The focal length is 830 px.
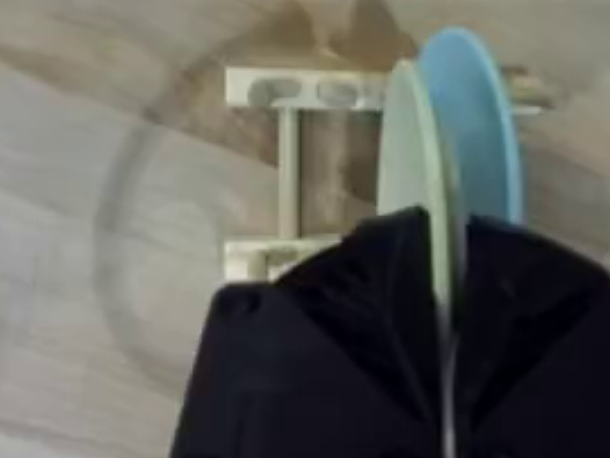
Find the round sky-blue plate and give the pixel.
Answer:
[475, 121]

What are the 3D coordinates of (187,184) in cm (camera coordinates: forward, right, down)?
(34.0, -4.6, -1.8)

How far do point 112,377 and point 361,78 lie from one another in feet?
0.511

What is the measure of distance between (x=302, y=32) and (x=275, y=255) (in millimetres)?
89

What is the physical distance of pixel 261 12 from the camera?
329 millimetres

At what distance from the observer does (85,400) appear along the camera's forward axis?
13.93 inches

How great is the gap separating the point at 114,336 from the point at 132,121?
86 millimetres

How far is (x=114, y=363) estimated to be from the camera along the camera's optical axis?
1.154ft

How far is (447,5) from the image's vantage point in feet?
1.089

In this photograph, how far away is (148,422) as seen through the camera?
35.7 cm

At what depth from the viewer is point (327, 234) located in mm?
341

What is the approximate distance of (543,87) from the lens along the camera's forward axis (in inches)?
13.17

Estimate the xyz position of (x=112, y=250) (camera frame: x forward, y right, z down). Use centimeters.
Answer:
(34.3, -7.4, 0.8)

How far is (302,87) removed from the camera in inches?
12.55

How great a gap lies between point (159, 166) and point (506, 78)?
5.67 inches
